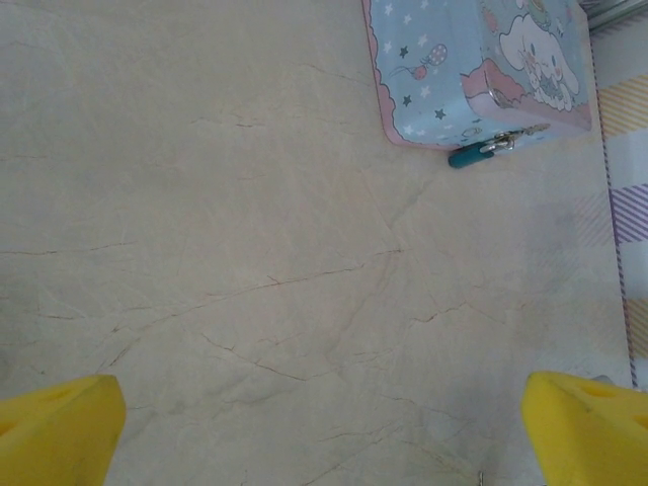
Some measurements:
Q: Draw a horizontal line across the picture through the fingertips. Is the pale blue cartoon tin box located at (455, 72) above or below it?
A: above
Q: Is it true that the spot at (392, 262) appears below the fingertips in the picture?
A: no
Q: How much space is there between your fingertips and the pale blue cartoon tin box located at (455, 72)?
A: ~7.8 inches
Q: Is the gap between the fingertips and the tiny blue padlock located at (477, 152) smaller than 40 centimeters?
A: yes
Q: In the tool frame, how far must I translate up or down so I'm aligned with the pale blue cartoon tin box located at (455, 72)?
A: 2.4 inches up
